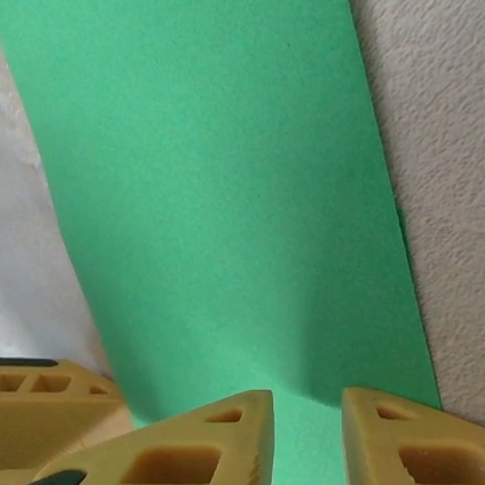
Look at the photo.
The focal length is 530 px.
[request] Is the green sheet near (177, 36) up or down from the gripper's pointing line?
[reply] It's up.
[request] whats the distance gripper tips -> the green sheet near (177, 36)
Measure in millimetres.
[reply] Around 68 millimetres, I'd say.
